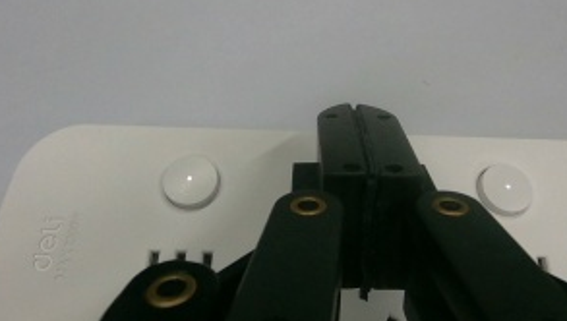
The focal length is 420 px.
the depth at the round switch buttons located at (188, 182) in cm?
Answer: About 11.1 cm
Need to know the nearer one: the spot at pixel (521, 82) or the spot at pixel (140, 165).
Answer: The spot at pixel (140, 165)
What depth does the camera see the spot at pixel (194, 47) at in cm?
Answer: About 17.6 cm
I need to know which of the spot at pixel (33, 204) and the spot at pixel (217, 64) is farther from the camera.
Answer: The spot at pixel (217, 64)
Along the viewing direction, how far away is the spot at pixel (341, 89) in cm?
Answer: About 16.7 cm
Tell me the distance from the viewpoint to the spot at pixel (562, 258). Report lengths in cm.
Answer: About 10.4 cm
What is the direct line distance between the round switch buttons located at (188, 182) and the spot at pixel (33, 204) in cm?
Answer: About 3.9 cm
